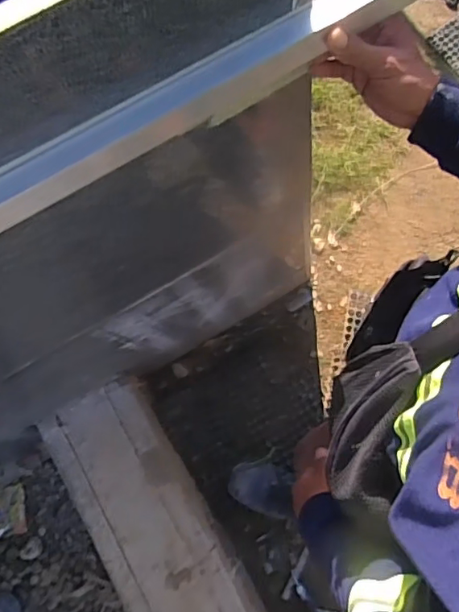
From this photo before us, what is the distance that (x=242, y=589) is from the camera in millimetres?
1223

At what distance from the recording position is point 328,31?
45.8 centimetres

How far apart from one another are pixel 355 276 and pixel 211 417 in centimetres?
54.2

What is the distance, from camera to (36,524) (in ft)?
4.85

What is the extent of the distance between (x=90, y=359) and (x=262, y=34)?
75.9 cm

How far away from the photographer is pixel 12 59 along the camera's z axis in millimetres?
369

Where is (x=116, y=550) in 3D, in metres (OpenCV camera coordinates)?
(-0.234, 0.516, 1.224)

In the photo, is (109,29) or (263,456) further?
(263,456)

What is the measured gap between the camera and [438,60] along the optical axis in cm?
154.9

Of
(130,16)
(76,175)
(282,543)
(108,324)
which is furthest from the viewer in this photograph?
(282,543)

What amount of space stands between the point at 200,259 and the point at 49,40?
0.56 meters

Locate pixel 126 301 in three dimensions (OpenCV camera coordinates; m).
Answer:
(-0.164, -0.010, 0.900)

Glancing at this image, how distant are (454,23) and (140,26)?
156.1 cm

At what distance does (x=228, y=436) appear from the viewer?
139.4 cm

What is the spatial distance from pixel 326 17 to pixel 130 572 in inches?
45.17

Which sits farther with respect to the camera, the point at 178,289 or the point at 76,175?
the point at 178,289

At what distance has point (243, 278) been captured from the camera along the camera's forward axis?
1.15 m

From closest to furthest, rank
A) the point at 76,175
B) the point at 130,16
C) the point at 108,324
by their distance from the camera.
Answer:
1. the point at 130,16
2. the point at 76,175
3. the point at 108,324

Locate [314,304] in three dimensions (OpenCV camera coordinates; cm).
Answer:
(24.0, -0.6, 148.0)

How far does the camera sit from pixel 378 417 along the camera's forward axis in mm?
440

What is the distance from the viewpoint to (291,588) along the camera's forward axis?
136.1 cm

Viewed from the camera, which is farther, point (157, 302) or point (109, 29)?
point (157, 302)

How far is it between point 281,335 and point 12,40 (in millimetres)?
1176
